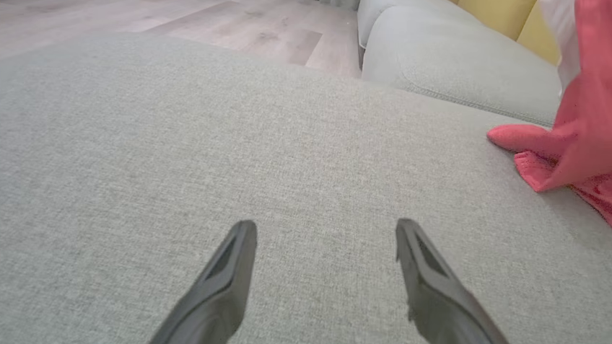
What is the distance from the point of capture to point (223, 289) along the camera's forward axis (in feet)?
0.26

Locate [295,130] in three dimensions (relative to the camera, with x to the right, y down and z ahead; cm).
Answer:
(-0.8, -3.3, 28.4)

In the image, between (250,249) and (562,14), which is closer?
(250,249)

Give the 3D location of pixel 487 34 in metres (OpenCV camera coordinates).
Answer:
(0.581, -0.440, 1.132)

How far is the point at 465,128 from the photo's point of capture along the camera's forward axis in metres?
0.35

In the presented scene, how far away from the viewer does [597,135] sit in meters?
0.23

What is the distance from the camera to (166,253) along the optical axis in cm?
17.3

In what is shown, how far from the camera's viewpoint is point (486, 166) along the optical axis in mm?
288

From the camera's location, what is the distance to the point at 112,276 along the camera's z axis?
16.0 cm

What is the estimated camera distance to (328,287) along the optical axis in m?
0.17

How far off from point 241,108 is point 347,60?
1.73 m

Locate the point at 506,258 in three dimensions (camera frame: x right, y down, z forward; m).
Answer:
(0.122, 0.052, 0.203)

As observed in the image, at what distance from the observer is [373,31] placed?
1.47 meters

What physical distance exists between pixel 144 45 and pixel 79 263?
32.1 cm

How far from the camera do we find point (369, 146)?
281 millimetres

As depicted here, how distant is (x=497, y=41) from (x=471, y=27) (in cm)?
17.8

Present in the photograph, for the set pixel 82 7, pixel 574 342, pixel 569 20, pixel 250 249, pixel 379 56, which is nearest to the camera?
pixel 250 249

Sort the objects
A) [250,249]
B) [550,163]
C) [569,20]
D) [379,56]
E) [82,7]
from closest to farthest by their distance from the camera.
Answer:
[250,249] < [569,20] < [550,163] < [379,56] < [82,7]

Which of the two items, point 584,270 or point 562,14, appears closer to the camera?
point 584,270

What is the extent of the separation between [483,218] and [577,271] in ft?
0.21

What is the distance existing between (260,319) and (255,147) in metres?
0.13

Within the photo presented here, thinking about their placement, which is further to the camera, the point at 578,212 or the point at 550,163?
the point at 550,163

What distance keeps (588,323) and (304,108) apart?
25.4cm
